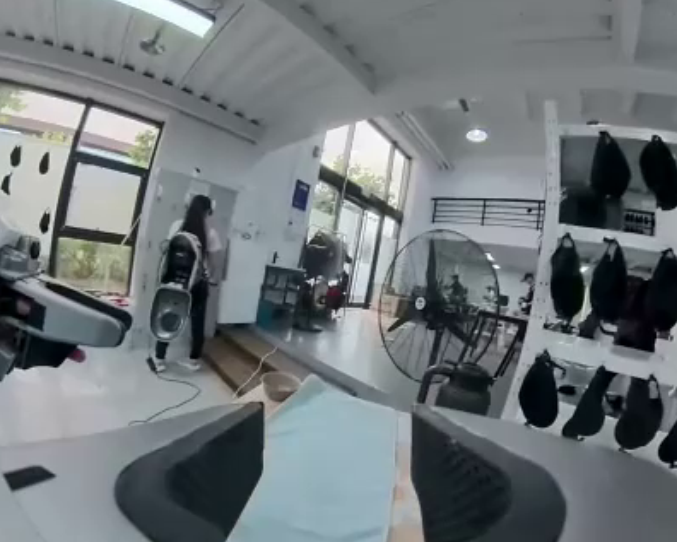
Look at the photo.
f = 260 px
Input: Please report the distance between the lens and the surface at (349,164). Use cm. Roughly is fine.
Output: 508
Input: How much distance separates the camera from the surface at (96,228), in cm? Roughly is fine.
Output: 229
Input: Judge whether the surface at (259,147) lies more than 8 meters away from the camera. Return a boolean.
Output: false
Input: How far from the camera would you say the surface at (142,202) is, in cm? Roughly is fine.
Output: 263
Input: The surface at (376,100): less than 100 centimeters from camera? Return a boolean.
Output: false
